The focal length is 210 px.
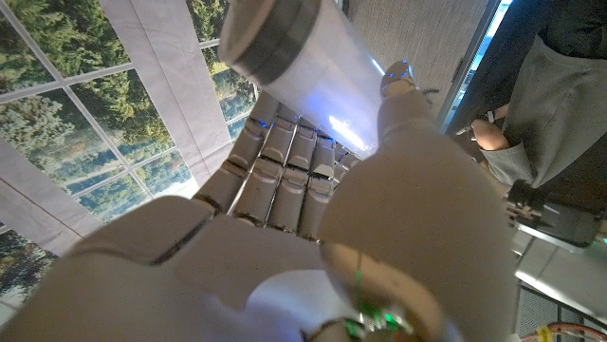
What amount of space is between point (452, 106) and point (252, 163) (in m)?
1.820

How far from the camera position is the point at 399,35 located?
1.521 metres

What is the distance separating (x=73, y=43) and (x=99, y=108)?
0.107m

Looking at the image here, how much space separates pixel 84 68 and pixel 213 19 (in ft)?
0.903

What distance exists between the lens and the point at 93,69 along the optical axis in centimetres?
40.2

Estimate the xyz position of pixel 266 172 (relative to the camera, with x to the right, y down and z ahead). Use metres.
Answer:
(-0.020, -0.003, 0.107)

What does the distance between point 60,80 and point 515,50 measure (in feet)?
5.883

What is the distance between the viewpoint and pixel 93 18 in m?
0.375

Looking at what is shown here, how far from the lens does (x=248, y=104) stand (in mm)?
676

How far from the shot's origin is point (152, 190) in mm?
581

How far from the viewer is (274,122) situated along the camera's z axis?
12.0 cm

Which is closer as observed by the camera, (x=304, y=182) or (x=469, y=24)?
(x=304, y=182)

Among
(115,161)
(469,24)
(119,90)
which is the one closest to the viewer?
(119,90)

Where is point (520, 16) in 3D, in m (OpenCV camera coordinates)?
(1.071, -0.753, 1.068)

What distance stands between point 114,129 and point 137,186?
0.485 feet

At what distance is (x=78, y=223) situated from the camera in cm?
49.6

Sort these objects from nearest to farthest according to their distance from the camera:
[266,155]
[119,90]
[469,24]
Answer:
[266,155] < [119,90] < [469,24]

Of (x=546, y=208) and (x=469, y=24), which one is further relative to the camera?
(x=469, y=24)

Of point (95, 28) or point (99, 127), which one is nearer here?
point (95, 28)

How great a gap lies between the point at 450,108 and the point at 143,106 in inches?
69.79

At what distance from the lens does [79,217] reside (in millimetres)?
492

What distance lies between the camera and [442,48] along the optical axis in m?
1.400

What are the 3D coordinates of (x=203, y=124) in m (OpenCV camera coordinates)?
(-0.293, -0.140, 0.598)
